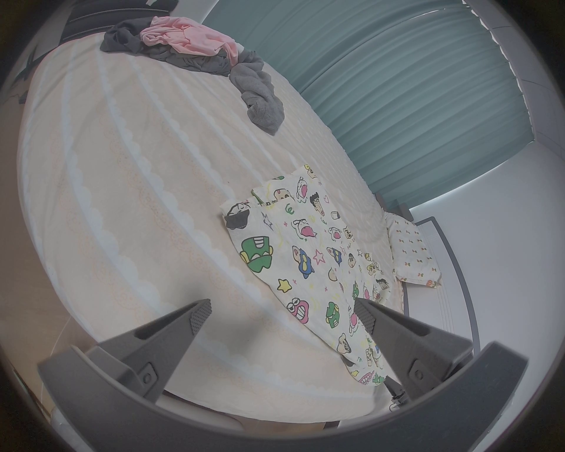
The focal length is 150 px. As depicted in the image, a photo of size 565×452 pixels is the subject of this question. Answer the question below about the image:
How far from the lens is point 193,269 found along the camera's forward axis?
0.460 feet

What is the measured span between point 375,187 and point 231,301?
1.816m

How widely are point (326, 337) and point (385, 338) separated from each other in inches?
8.24

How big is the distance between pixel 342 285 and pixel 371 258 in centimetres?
24.5

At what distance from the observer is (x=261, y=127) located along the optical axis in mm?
339

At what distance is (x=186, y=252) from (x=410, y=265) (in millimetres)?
1151

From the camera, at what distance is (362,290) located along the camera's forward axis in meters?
0.384

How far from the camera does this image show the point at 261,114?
1.010 ft

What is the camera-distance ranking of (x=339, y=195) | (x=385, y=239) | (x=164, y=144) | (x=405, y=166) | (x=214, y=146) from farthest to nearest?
(x=405, y=166) → (x=385, y=239) → (x=339, y=195) → (x=214, y=146) → (x=164, y=144)

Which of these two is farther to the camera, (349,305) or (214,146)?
(349,305)

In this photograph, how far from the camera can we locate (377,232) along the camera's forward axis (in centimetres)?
77.4

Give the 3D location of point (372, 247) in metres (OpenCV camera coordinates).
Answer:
(0.386, 0.090, 0.587)

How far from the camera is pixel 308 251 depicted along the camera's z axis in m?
0.260

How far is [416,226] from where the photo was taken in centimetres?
112.5

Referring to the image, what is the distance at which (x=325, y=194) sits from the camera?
1.309 feet

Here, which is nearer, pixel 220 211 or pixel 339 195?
pixel 220 211

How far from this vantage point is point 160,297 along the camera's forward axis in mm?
109

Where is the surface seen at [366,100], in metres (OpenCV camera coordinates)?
(0.758, -1.116, 1.004)

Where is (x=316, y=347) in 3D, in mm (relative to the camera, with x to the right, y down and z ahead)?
(56, 195, 202)

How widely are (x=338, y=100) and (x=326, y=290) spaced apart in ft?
5.172

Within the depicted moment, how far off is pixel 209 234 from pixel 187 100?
27.2 cm

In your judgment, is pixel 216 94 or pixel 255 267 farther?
pixel 216 94

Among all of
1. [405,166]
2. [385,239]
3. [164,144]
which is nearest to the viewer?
[164,144]
